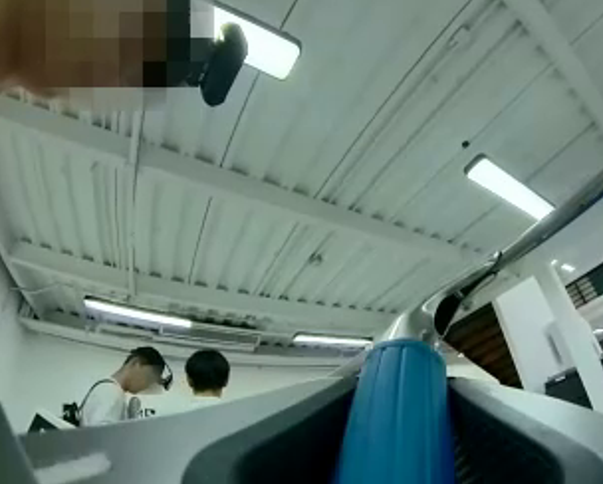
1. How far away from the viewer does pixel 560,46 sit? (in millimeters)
1060 millimeters
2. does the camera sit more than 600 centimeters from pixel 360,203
Nope
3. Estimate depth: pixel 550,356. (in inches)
126.1 inches
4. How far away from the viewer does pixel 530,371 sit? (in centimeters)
292.4 centimeters
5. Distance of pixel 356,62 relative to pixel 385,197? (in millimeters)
1173 millimeters
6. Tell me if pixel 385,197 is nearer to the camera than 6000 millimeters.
Yep
